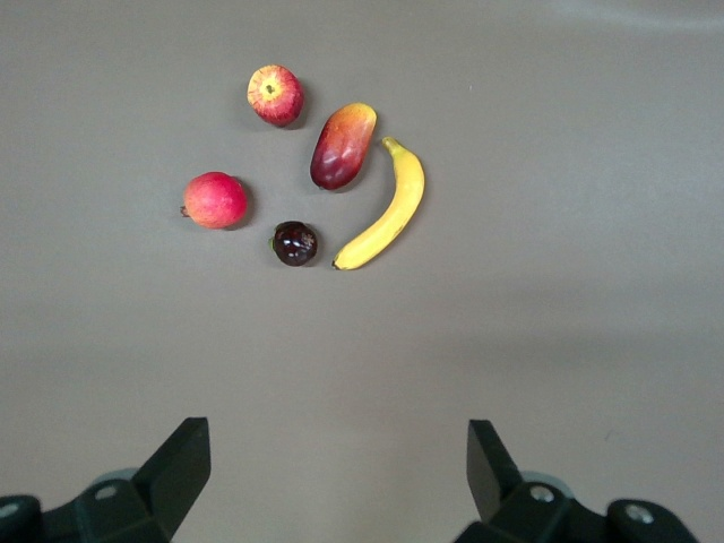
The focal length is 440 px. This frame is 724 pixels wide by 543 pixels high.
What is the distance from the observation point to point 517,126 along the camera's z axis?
1.952 feet

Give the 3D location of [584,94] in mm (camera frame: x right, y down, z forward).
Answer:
(295, -245, 587)

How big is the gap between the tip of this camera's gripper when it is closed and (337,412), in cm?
50.0

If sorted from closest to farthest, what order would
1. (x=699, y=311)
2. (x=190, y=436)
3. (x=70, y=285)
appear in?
1. (x=190, y=436)
2. (x=699, y=311)
3. (x=70, y=285)

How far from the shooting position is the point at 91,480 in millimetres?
675

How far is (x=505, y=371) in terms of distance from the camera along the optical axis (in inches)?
24.60

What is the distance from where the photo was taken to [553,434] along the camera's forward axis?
0.629 metres

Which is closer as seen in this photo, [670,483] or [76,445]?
[670,483]

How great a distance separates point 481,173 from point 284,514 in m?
0.581

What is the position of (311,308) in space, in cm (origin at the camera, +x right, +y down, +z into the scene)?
(-7.8, 4.6, 63.3)

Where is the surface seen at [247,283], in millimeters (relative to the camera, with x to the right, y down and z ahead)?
(-171, 10, 635)

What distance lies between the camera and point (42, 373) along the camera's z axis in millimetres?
662

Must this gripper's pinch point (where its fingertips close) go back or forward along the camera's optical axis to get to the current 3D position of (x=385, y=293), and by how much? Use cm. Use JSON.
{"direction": "forward", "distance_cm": 46.1}

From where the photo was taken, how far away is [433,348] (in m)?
0.628

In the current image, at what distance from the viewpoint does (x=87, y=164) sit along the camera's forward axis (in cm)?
63.0

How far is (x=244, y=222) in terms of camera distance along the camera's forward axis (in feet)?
2.057

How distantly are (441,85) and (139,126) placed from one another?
0.430 m

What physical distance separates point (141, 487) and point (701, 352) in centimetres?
72.6

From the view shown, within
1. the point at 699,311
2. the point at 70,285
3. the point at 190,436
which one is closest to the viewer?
the point at 190,436

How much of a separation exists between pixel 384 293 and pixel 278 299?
152 millimetres

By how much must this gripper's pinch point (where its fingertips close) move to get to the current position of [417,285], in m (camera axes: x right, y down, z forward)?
(0.084, -0.049, 0.457)

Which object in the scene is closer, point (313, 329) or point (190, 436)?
point (190, 436)

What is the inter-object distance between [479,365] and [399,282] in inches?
6.50

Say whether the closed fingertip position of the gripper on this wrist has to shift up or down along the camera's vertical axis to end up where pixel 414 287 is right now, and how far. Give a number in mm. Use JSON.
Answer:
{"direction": "up", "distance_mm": 46}

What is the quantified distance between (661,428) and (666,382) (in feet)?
0.218

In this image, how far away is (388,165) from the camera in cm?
61.0

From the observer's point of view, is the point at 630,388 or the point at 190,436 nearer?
the point at 190,436
